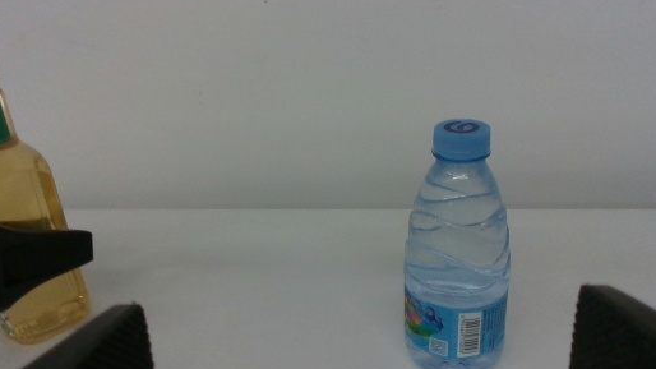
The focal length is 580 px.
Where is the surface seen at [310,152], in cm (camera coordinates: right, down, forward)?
(-1.9, -3.6, 65.4)

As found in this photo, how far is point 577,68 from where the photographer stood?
58.4cm

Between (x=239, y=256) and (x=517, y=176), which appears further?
(x=517, y=176)

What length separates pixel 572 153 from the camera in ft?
2.050

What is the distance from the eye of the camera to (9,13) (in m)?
0.616

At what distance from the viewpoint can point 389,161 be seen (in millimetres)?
650

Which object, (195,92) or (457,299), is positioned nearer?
(457,299)

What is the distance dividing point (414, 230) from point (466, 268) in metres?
0.039

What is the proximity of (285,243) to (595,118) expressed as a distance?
0.350m

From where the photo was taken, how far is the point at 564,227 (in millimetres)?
549

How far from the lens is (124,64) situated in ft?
2.065

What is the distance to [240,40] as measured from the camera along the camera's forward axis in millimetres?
606

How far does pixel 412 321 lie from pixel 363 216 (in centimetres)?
24.3

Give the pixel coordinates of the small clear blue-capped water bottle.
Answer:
[460, 254]

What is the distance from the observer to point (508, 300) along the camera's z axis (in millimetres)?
452

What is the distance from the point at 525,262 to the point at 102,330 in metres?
0.453

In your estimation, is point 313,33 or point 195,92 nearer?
point 313,33

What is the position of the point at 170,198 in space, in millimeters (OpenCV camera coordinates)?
(-188, 17, 695)
